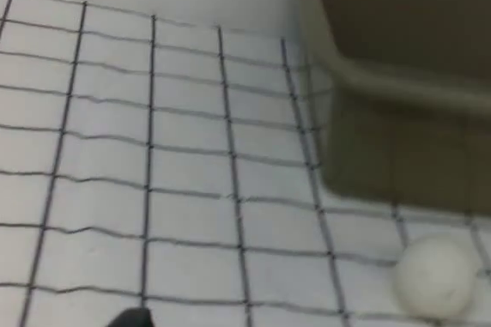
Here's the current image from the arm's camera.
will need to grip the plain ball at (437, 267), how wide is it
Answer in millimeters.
41 millimeters, roughly.
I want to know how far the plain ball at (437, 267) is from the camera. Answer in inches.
It's about 15.1 inches away.
